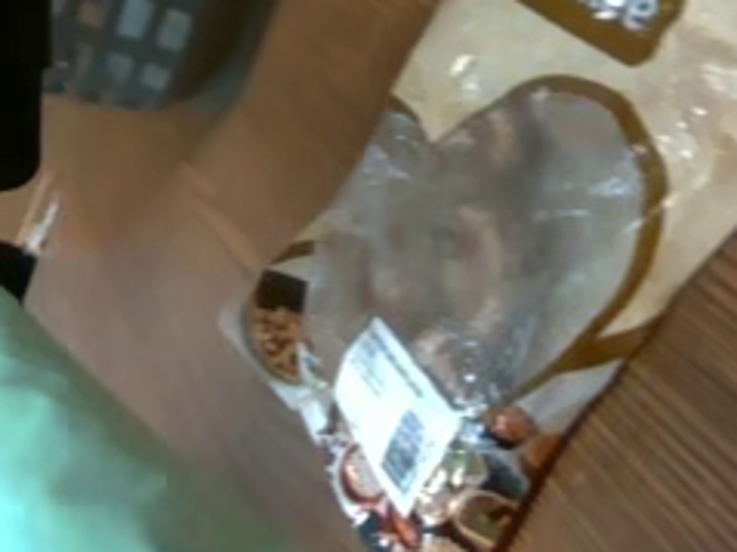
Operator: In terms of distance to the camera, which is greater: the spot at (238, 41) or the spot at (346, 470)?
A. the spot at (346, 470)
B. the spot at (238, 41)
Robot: B. the spot at (238, 41)
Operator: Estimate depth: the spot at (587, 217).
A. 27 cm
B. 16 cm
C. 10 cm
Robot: A. 27 cm
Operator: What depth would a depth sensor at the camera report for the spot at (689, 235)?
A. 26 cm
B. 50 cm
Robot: A. 26 cm
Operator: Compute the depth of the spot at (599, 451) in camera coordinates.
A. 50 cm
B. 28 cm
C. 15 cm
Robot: B. 28 cm
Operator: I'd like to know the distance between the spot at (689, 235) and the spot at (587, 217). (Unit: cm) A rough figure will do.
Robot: 3 cm
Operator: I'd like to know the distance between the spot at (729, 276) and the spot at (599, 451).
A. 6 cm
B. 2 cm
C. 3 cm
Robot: A. 6 cm
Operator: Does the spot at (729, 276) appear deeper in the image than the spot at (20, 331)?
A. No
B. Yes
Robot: B. Yes
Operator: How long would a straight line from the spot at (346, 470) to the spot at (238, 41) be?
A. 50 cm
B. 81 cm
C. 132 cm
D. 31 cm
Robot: D. 31 cm
